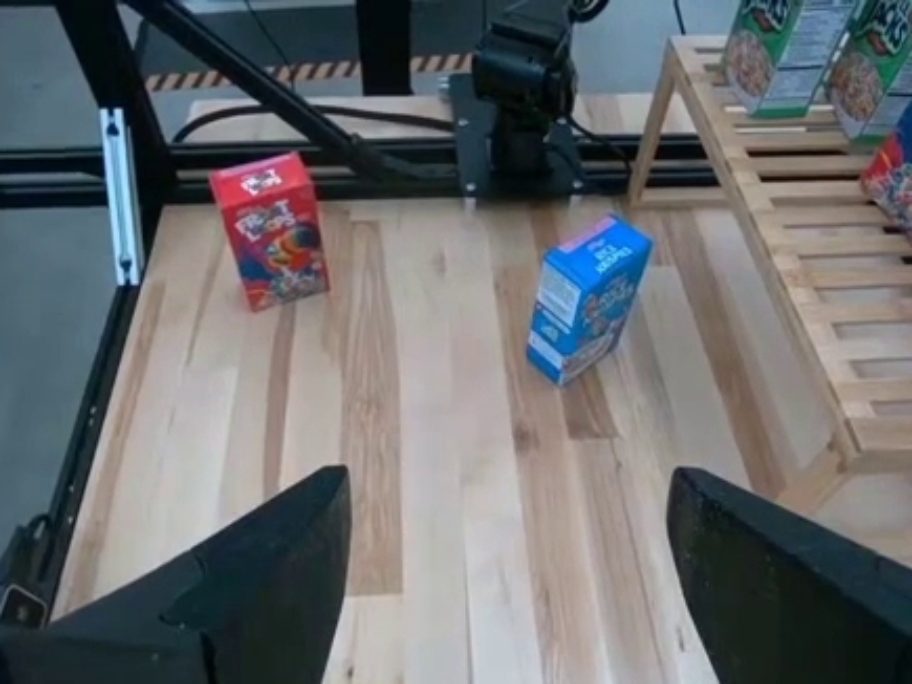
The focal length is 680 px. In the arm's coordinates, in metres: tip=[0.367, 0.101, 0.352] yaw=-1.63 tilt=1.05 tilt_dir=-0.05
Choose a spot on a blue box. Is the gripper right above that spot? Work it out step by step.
Blue box: at (594, 269)
Going straight down, the gripper lands: below the picture
Gap right in the picture ≈ 0.088 m
Gap up in the picture ≈ 0.311 m
Picture right, in the arm's axes = (cos(yaw), sin(yaw)) = (cos(-1.63), sin(-1.63)) = (-0.059, -0.998)
Picture up, in the arm's axes = (-sin(yaw), cos(yaw)) = (0.998, -0.059)
Move = gap right × picture right + gap up × picture up = 0.088 × (-0.059, -0.998) + 0.311 × (0.998, -0.059) = (0.305, -0.106) m
Goal = tip + move = (0.367, 0.101) + (0.305, -0.106) = (0.672, -0.005) m
Distance to move = √(0.305² + (-0.106)²) = 0.323 m
Lined up (within 0.02 m)? 0.323 ≥ 0.02, so no
